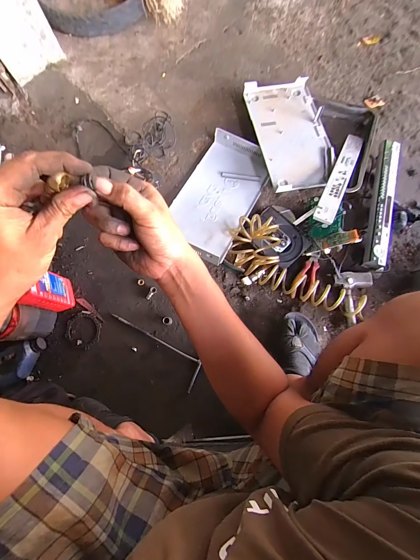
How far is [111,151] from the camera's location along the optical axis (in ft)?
2.97

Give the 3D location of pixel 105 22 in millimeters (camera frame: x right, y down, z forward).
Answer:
(-415, -1005, 1023)

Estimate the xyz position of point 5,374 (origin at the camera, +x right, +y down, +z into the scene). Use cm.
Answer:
(-60.1, 27.8, 70.3)

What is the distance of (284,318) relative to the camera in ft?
2.42

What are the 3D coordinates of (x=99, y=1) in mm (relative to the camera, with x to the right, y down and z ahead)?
(-477, -1189, 1120)

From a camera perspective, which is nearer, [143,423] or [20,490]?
[20,490]

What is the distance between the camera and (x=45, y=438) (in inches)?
10.86

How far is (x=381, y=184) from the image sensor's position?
822 millimetres

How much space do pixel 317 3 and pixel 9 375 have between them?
1.76 m

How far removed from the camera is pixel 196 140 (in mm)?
932

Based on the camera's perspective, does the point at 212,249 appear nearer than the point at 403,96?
Yes

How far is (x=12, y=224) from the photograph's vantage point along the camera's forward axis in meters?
0.21

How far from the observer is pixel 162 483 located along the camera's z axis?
0.35 metres

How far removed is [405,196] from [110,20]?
1279mm

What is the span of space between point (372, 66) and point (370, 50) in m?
0.08

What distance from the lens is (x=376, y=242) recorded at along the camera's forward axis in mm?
784

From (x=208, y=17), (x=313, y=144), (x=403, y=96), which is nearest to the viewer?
(x=313, y=144)

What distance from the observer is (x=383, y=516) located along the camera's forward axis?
0.545 feet

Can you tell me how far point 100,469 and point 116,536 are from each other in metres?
0.07

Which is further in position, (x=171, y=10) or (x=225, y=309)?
(x=171, y=10)

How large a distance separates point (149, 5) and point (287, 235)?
103.8 centimetres

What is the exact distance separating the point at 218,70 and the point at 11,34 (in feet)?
2.37

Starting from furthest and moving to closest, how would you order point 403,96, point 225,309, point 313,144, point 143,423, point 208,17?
1. point 208,17
2. point 403,96
3. point 313,144
4. point 143,423
5. point 225,309
